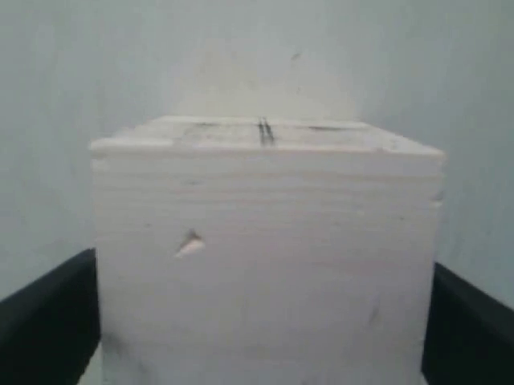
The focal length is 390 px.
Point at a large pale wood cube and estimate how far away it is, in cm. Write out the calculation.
Location: (265, 246)
Edge pixels: (98, 251), (433, 251)
Size in pixels = 433 − 98 = 335 px
True size ≈ 7.7 cm
Distance = focal length × true size ÷ size in pixels = 390 × 7.7 ÷ 335 = 9.0 cm
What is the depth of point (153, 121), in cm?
15.4
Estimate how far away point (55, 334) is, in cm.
9.0
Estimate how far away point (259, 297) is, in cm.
9.5
